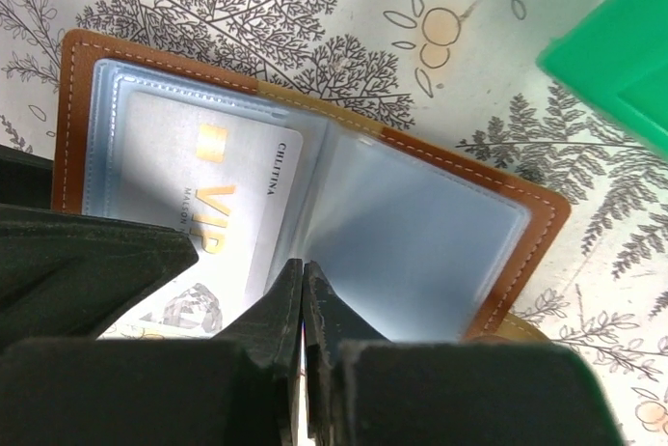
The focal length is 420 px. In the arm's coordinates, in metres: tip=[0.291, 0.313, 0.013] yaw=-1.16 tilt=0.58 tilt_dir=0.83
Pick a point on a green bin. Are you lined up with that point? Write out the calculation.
Green bin: at (645, 69)
Where the gripper would land: (309, 260)
Gap right in the image ≈ 0.077 m
Gap up in the image ≈ 0.068 m
Image right, in the arm's axes = (cos(yaw), sin(yaw)) = (cos(-1.16), sin(-1.16)) = (0.399, -0.917)
Image up, in the arm's axes = (-sin(yaw), cos(yaw)) = (0.917, 0.399)
Move = gap right * image right + gap up * image up = 0.077 * (0.399, -0.917) + 0.068 * (0.917, 0.399) = (0.093, -0.043) m
Goal = tip + move = (0.291, 0.313) + (0.093, -0.043) = (0.384, 0.270) m
Distance to move = sqrt(0.093^2 + (-0.043)^2) = 0.102 m
Lined up (within 0.02 m)? 0.102 >= 0.02, so no
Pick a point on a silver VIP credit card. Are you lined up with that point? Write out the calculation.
Silver VIP credit card: at (211, 190)
Where the gripper would land: (309, 260)
Gap right in the image ≈ -0.028 m
Gap up in the image ≈ 0.032 m
Image right, in the arm's axes = (cos(yaw), sin(yaw)) = (cos(-1.16), sin(-1.16)) = (0.399, -0.917)
Image up, in the arm's axes = (-sin(yaw), cos(yaw)) = (0.917, 0.399)
Move = gap right * image right + gap up * image up = -0.028 * (0.399, -0.917) + 0.032 * (0.917, 0.399) = (0.018, 0.038) m
Goal = tip + move = (0.291, 0.313) + (0.018, 0.038) = (0.309, 0.351) m
Distance to move = sqrt(0.018^2 + 0.038^2) = 0.042 m
Lined up (within 0.02 m)? 0.042 >= 0.02, so no
